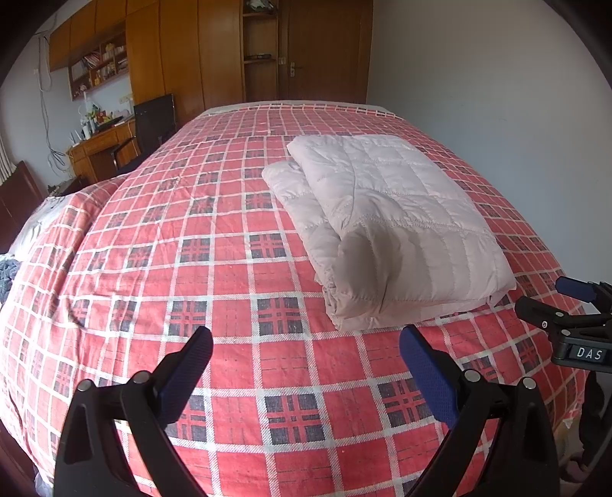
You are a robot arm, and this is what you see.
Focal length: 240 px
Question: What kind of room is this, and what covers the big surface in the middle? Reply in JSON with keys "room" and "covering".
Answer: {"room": "bedroom", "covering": "red plaid fabric with white lines and dark squares"}

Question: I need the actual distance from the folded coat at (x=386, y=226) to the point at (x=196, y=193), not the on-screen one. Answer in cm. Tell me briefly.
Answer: Just about 34.5 cm.

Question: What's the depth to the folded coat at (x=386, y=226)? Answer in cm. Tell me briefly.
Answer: I'd estimate 18.0 cm.

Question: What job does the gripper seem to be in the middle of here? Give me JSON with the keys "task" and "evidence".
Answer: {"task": "probably folding or handling a pale quilted item", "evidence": "the item lies folded over on itself in front of the open gripper fingers"}

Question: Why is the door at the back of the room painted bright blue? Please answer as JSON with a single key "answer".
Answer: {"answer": "The door at the back isn't bright blue; it is brown and looks like wood."}

